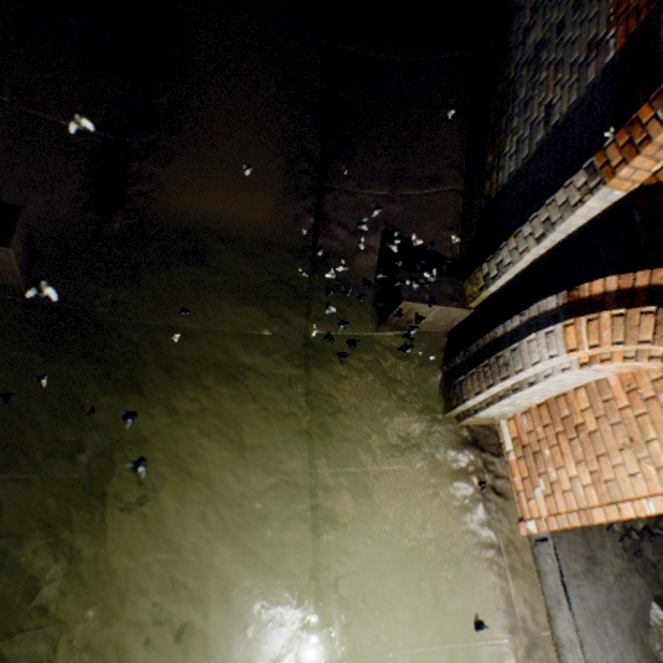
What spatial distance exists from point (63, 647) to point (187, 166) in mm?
3532

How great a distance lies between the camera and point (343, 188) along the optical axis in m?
4.48

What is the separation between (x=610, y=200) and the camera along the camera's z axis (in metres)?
2.98

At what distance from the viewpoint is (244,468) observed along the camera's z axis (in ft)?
12.4

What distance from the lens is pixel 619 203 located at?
9.81ft

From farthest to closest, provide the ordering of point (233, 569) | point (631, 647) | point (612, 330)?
1. point (631, 647)
2. point (233, 569)
3. point (612, 330)

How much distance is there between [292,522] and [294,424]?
0.77 metres

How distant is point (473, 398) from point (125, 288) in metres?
2.99

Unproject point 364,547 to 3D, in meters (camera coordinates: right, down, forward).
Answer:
(0.26, 1.65, 3.66)

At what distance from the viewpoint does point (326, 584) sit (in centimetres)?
342

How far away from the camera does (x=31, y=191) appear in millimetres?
3590

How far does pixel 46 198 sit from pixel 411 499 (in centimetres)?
370

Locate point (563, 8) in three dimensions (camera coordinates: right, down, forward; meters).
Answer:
(1.90, -2.64, 3.62)

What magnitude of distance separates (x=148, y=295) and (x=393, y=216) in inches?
93.6

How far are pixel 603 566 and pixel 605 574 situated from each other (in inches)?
2.1

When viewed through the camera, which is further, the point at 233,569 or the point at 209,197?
the point at 209,197

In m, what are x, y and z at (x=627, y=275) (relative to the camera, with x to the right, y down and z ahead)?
(1.71, -0.33, 2.61)

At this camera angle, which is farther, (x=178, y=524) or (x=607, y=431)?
(x=178, y=524)

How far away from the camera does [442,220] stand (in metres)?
4.56

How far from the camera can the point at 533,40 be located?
393 centimetres

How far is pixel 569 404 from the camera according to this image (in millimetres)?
3461

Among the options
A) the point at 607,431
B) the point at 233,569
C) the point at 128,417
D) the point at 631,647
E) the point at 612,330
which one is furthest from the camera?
the point at 631,647

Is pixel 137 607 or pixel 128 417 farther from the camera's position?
pixel 137 607
